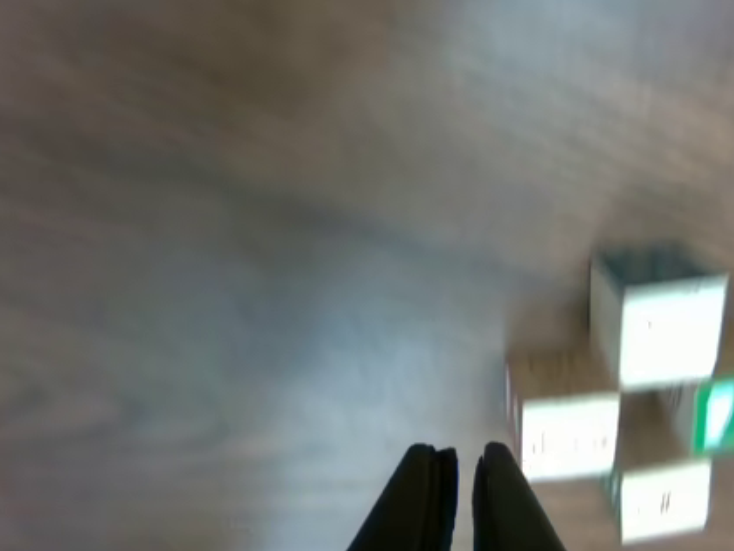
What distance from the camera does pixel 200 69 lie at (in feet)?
0.515

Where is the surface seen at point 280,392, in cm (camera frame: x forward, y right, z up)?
(20.2, -2.9, -4.1)

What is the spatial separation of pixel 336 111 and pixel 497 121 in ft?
0.149

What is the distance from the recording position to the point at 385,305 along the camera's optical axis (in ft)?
0.610

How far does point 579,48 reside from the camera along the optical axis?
0.149 meters

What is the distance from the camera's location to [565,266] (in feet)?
0.581

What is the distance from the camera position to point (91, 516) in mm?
231

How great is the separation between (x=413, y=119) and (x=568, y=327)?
0.087m

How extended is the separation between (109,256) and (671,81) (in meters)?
0.173

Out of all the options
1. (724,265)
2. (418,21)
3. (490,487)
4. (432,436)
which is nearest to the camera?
(490,487)

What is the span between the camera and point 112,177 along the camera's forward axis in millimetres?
171

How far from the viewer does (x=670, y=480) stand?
0.177 m

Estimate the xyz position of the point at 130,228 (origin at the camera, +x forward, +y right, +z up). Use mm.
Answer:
(178, -69, 14)

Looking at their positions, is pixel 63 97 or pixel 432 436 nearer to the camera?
pixel 63 97

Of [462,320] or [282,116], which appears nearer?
[282,116]

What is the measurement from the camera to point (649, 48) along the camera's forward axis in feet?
0.485

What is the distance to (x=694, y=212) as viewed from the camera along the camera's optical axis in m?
0.167

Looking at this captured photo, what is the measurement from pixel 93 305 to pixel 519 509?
161 mm

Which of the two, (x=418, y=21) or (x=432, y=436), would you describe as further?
(x=432, y=436)

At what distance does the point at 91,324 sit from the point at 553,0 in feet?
0.554

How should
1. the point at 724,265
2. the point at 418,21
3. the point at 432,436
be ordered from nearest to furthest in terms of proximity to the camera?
the point at 418,21 < the point at 724,265 < the point at 432,436

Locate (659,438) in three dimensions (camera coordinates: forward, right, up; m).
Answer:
(0.187, 0.103, -0.057)

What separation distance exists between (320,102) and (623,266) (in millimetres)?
101
